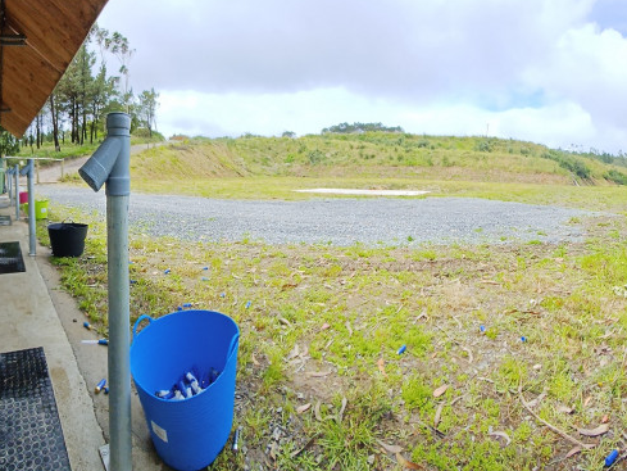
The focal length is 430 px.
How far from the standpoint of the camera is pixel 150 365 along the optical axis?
2.43m

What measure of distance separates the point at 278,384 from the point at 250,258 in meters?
3.00

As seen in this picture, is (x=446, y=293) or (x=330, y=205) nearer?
(x=446, y=293)

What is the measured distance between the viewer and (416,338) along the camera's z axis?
3.11m

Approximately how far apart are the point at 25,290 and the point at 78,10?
2435mm

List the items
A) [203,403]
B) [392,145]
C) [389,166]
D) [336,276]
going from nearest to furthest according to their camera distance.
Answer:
[203,403]
[336,276]
[389,166]
[392,145]

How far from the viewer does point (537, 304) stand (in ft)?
11.4

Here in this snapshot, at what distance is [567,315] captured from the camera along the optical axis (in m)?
3.18

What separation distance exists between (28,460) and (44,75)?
17.4 feet

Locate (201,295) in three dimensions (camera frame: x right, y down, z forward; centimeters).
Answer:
(-93, 54, 419)

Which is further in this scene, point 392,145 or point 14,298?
point 392,145

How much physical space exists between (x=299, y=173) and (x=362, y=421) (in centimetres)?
3242

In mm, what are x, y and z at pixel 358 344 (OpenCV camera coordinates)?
(364, 787, 3124)

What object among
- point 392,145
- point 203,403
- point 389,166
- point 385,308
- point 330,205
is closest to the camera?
point 203,403

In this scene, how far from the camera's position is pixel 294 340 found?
3.27 m

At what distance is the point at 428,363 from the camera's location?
9.29ft

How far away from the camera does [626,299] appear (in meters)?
3.33

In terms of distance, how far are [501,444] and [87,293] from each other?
357 centimetres

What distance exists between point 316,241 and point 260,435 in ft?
14.8

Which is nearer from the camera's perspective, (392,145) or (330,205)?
(330,205)

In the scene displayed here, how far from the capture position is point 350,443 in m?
2.31

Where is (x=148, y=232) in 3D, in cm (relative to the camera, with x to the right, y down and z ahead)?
(-252, -5, 770)

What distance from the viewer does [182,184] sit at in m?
23.0
